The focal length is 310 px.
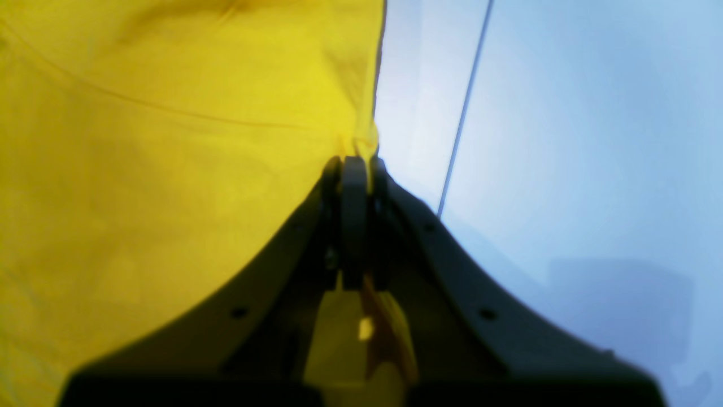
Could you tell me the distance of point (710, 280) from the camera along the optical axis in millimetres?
104

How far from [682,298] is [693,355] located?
0.022 m

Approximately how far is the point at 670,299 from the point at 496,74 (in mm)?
100

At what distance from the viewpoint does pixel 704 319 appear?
10.6 cm

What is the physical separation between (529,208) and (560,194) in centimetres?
1.1

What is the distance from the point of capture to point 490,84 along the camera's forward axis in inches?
4.22

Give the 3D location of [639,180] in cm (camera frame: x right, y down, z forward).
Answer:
(9.4, -0.8, 10.4)

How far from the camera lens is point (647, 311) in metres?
0.109

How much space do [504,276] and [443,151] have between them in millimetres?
51

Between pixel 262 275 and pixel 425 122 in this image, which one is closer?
pixel 262 275

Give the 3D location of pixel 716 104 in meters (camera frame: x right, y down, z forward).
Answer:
(0.116, -0.033, 0.099)

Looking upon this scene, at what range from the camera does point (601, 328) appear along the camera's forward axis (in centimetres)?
11.2

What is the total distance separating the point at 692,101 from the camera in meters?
0.100

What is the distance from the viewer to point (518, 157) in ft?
0.355

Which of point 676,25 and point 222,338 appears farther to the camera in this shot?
point 676,25

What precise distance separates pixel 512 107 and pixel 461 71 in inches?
0.85

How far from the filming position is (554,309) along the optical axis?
0.113 metres

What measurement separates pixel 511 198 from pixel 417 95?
5.0 centimetres

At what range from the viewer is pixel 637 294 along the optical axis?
0.109 meters

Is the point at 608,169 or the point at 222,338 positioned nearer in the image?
the point at 222,338

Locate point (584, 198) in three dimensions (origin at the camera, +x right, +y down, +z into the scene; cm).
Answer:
(7.7, -0.2, 10.7)
